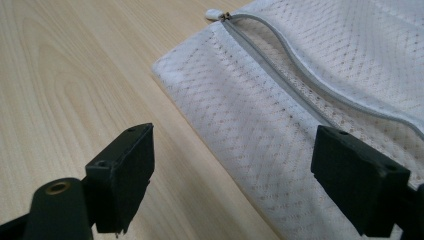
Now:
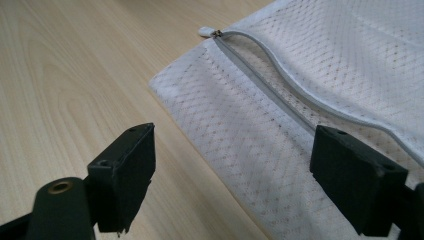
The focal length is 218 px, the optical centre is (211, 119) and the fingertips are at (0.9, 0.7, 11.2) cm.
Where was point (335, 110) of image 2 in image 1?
[351, 101]
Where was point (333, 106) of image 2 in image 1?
[349, 97]
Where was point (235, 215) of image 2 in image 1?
[242, 209]
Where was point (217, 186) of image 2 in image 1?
[223, 178]
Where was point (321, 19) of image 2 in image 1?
[337, 4]
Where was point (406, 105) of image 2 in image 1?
out of view
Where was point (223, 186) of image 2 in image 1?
[230, 178]
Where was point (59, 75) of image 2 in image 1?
[56, 56]
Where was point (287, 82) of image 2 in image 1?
[300, 70]
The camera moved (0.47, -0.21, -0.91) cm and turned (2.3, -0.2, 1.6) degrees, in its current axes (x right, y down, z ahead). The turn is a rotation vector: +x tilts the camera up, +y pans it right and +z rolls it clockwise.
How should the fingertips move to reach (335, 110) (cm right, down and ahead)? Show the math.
Same point in image 1: (351, 101)
Lens distortion: small
With the camera's turn undone = (351, 101) rotated by (-2.3, 0.2, -1.6) degrees = (351, 106)
Disparity in x = 351 − 335 = 16 px
Pixels from centre = 351 − 211 = 140 px
Depth = (focal length × move right − pixels from centre × move ahead) ÷ disparity = (218 × 0.47 − 140 × (-0.91)) ÷ 16 = (102.46 − (-127.4)) ÷ 16 = 229.86 ÷ 16 = 14.4 cm
Right of the camera = (x − centre x) × depth ÷ focal length = (335 − 211) × 14.4 ÷ 218 = 8.2 cm
Down from the camera = (y − centre y) × depth ÷ focal length = (110 − 119) × 14.4 ÷ 218 = -0.6 cm
From the fingertips = (right, down, depth) − fingertips = (8.2, -0.6, 14.4) − (0.9, 0.7, 11.2) = (7.3, -1.3, 3.2) cm
Between the fingers? no
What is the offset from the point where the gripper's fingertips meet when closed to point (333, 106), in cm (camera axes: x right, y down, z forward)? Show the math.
Same point in image 1: (349, 97)
Lens distortion: small
With the camera's turn undone = (349, 97) rotated by (-2.3, 0.2, -1.6) degrees = (349, 102)
Disparity in x = 349 − 333 = 16 px
Pixels from centre = 349 − 211 = 138 px
Depth = (focal length × move right − pixels from centre × move ahead) ÷ disparity = (218 × 0.47 − 138 × (-0.91)) ÷ 16 = (102.46 − (-125.58)) ÷ 16 = 228.04 ÷ 16 = 14.3 cm
Right of the camera = (x − centre x) × depth ÷ focal length = (333 − 211) × 14.3 ÷ 218 = 8.0 cm
Down from the camera = (y − centre y) × depth ÷ focal length = (106 − 119) × 14.3 ÷ 218 = -0.9 cm
From the fingertips = (right, down, depth) − fingertips = (8.0, -0.9, 14.3) − (0.9, 0.7, 11.2) = (7.1, -1.6, 3.1) cm
Between the fingers? no
